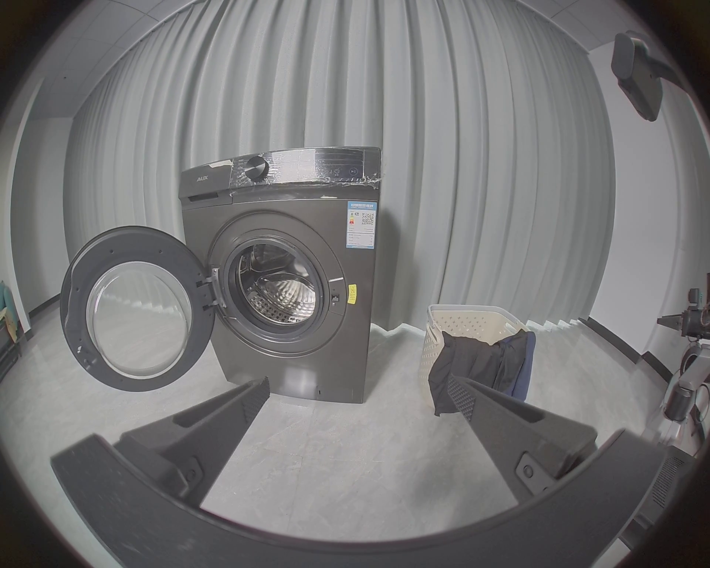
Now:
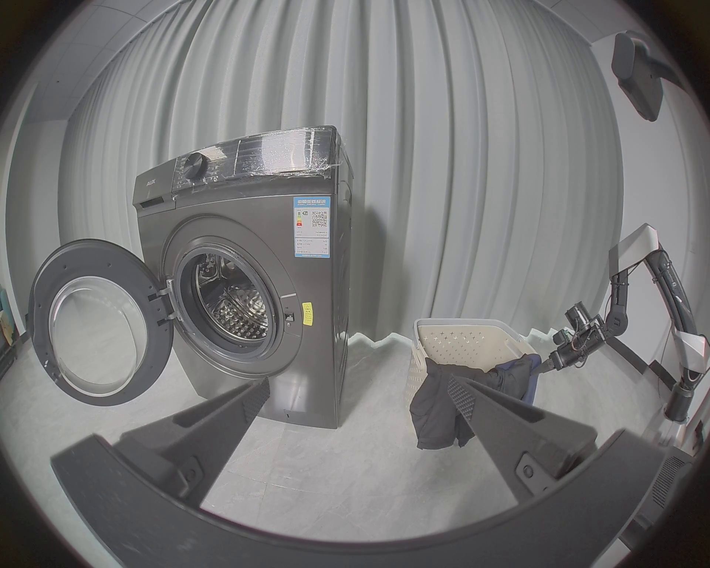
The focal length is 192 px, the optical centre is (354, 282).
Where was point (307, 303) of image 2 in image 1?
[353, 285]
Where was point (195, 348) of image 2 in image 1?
[235, 333]
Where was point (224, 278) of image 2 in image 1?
[254, 271]
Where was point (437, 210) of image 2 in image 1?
[444, 212]
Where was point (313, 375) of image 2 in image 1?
[349, 351]
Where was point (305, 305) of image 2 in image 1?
[351, 287]
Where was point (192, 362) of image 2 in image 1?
[228, 347]
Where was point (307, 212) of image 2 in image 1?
[358, 213]
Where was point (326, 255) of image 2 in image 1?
[371, 247]
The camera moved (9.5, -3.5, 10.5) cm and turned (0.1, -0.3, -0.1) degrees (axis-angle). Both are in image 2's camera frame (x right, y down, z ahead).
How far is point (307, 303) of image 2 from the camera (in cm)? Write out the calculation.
In image 1: (353, 285)
Lens distortion: small
Without the rotation = (353, 285) rotated by (-0.1, 0.3, 0.1) degrees = (354, 285)
Shift in x = 354 − 307 = 47 px
Pixels from centre = 354 − 354 = 0 px
Depth = (focal length × move right − pixels from centre × move ahead) ÷ shift = (192 × 9.5 − 0 × 10.5) ÷ 47 = (1824 − 0) ÷ 47 = 1824 ÷ 47 = 38.8 cm
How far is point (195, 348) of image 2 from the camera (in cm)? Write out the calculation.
In image 1: (235, 333)
Lens distortion: too large to triangulate
Depth by eye ≈ 48.5 cm
